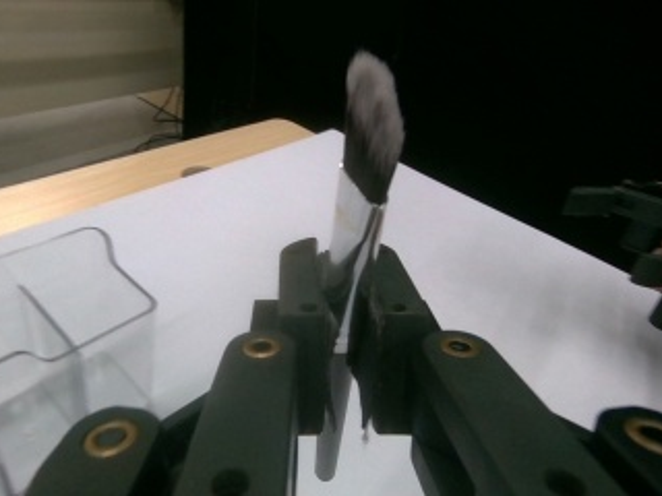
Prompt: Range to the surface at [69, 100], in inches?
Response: 57.3in from the camera.

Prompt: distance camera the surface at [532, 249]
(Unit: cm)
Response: Roughly 54.9cm from the viewpoint.

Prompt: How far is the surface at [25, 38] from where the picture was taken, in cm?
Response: About 124.2cm from the camera.

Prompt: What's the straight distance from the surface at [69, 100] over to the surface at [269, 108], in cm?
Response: My estimate is 68.8cm.

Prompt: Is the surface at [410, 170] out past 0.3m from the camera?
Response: Yes.

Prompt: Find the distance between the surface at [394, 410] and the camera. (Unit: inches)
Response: The surface at [394, 410] sits about 3.2in away.

